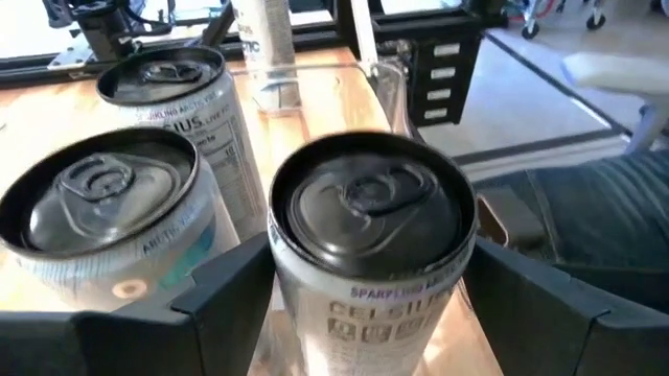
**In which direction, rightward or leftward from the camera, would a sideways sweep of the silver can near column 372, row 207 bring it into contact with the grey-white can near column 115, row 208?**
Leftward

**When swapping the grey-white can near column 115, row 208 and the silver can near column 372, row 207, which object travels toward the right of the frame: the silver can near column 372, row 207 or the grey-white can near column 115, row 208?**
The grey-white can

